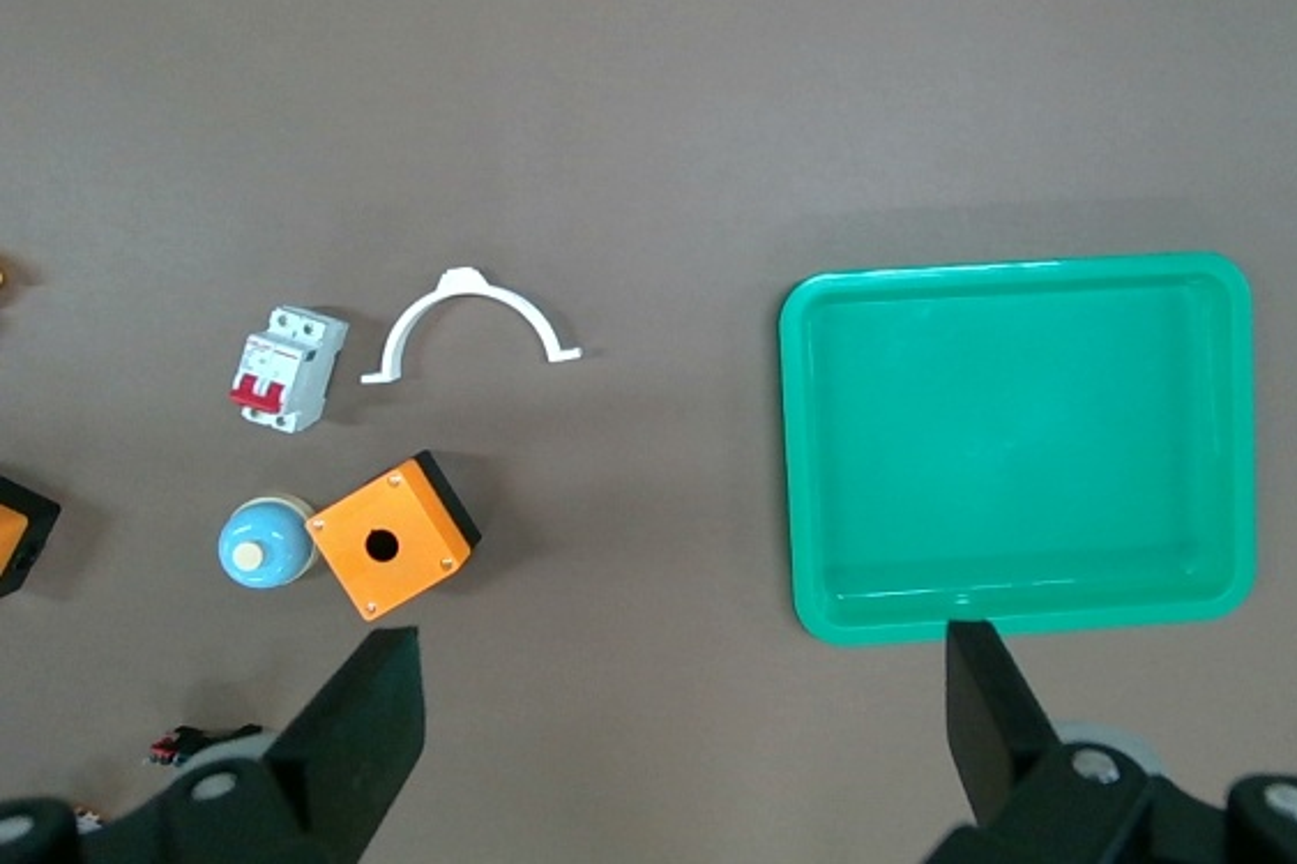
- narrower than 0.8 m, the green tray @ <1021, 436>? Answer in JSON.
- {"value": true}
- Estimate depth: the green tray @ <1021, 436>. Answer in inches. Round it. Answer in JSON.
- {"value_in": 26}
